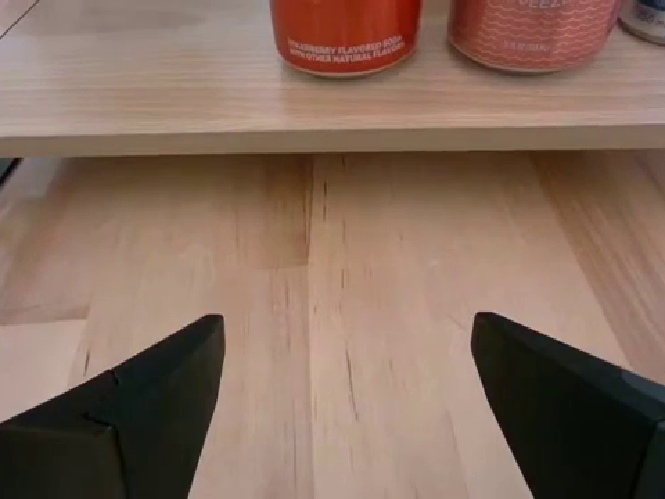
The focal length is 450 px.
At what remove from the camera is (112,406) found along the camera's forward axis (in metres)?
0.060

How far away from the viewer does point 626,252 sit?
186 millimetres

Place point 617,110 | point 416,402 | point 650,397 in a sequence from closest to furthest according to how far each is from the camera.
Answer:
point 650,397 < point 416,402 < point 617,110

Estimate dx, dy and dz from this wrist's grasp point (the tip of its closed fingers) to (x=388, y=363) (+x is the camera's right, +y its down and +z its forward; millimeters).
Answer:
(15, 21, 50)

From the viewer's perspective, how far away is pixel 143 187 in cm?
22.4

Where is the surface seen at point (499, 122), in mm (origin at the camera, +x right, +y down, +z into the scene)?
(64, -49, 177)

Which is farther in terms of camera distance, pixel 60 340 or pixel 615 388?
pixel 60 340

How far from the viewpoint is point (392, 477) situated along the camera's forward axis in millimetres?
136

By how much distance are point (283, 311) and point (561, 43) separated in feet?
0.485

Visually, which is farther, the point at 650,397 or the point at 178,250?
the point at 178,250

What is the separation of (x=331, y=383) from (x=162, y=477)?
89 mm

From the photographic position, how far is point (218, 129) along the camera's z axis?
0.599ft

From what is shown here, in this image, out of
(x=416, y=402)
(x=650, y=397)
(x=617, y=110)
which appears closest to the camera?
(x=650, y=397)

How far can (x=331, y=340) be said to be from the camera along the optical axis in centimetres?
16.6

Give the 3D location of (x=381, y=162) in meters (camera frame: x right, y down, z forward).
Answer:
(0.024, -0.043, 0.227)

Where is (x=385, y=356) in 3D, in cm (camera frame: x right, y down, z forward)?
(1.9, 3.8, 16.1)

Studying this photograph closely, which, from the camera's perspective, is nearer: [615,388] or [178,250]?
[615,388]

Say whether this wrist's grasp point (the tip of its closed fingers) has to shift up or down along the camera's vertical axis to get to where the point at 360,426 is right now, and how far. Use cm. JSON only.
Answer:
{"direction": "down", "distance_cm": 3.8}

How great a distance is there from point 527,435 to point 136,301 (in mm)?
151

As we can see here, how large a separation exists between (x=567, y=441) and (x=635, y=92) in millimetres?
166

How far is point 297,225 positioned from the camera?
8.00 inches

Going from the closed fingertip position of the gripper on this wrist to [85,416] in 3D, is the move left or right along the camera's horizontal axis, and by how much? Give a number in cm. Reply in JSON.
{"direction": "left", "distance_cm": 3.8}

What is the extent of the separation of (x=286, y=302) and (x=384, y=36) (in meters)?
0.111

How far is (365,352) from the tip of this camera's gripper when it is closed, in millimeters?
56

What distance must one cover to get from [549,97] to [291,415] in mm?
158

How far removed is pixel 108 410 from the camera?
2.32 inches

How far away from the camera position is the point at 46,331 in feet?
0.567
